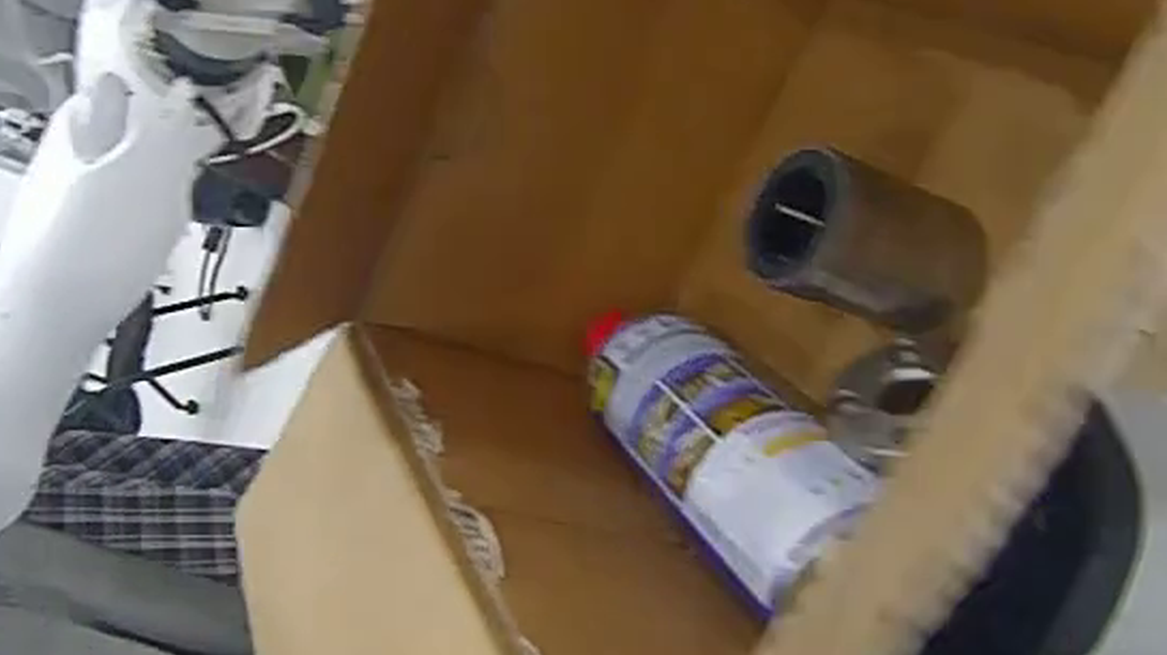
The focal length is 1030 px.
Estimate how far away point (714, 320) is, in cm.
48.2
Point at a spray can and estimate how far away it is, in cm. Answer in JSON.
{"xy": [765, 486], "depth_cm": 33.7}
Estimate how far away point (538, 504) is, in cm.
36.6
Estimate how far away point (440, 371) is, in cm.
44.7
